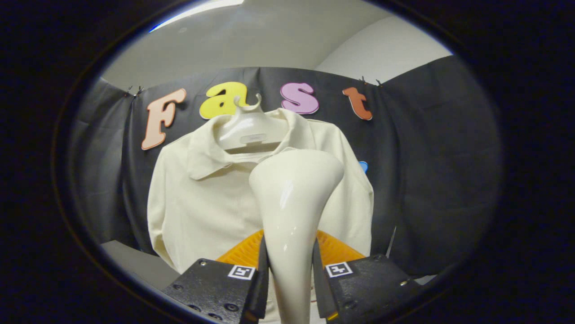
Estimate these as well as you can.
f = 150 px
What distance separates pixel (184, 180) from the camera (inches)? Approximately 7.4 in.
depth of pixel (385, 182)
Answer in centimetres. 67.4 cm.
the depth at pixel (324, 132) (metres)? Around 0.290 m.
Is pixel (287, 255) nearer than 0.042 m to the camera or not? No.
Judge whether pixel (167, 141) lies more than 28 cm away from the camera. Yes.
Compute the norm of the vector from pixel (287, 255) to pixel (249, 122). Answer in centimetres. It comes to 24.6 cm.
